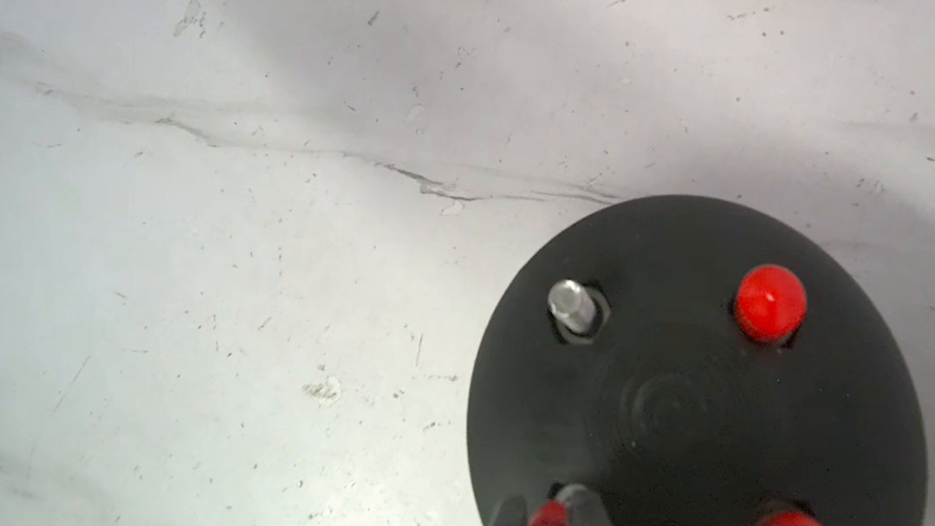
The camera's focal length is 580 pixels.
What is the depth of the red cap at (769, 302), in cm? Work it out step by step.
Physical size ≈ 1.4 cm
Edge pixels: (743, 329), (795, 277)
Apparent size = √((795 − 743)² + (329 − 277)²) = 74 px
Depth = focal length × physical size / apparent size = 580 × 1.4 / 74 = 11.0 cm
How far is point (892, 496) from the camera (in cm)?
11.6
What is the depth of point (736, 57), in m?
0.26
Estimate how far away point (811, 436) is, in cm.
11.1
